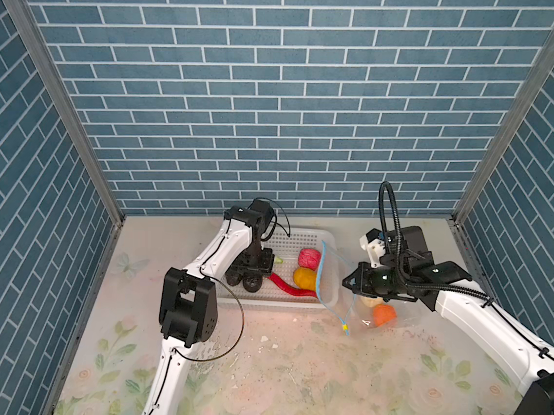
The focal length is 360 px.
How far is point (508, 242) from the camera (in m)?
1.017
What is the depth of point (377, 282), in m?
0.725
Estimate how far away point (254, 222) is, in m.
0.767
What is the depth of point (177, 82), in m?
0.910
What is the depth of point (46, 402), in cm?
88.6
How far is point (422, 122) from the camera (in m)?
1.001
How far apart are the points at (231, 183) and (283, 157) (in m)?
0.197
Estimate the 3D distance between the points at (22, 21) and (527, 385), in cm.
114.5
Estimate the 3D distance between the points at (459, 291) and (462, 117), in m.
0.651
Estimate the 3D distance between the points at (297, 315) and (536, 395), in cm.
62.1
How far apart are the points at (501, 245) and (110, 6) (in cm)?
118.2
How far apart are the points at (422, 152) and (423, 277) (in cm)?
62.0
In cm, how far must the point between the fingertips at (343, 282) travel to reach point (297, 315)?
21.2
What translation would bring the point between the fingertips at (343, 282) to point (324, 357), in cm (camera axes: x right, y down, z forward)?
-3.4, 20.1, 7.9
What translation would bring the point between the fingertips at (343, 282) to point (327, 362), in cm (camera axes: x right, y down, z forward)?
-2.8, 21.0, 7.0
